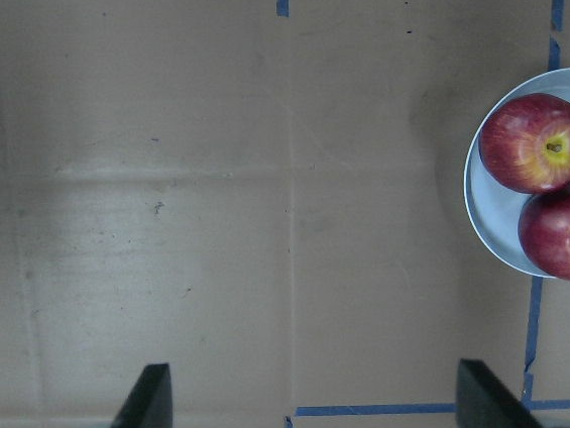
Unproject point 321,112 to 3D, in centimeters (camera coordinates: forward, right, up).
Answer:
(40.6, 3.2, 8.9)

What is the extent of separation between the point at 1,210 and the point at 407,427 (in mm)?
437

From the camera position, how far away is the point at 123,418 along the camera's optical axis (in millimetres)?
115

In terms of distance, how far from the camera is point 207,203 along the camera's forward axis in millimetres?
420

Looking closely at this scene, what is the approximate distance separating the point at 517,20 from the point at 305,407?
0.403m

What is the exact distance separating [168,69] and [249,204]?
136mm

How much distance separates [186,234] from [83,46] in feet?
0.602

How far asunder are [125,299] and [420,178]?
29.3 centimetres

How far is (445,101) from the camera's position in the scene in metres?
0.406

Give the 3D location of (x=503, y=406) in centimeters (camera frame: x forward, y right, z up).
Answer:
(11.9, 5.5, -4.9)

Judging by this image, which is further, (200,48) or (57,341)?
(57,341)

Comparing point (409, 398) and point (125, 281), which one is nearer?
point (125, 281)

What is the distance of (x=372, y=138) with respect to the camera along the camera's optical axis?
0.412 meters

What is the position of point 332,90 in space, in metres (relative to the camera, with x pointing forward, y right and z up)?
(0.402, 0.041, 0.107)

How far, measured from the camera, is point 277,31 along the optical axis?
392 mm

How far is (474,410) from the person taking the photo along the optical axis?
13.5 centimetres

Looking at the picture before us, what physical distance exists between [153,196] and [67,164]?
81mm

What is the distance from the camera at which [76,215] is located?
16.50 inches

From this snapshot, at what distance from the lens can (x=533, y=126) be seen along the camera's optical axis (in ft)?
1.134

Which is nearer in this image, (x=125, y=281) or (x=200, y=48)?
(x=200, y=48)

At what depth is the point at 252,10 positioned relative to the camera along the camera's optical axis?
38.8 cm
